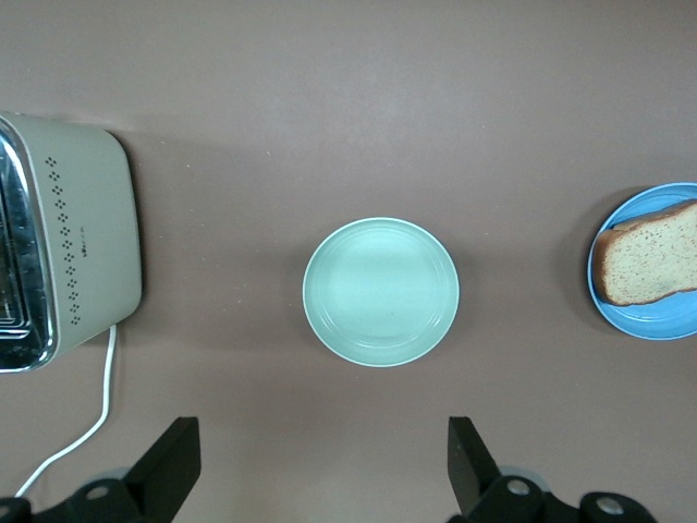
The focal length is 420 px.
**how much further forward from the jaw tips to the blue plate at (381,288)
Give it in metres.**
It's 0.393 m.

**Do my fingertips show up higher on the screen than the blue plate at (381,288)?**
No.

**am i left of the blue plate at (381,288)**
Yes

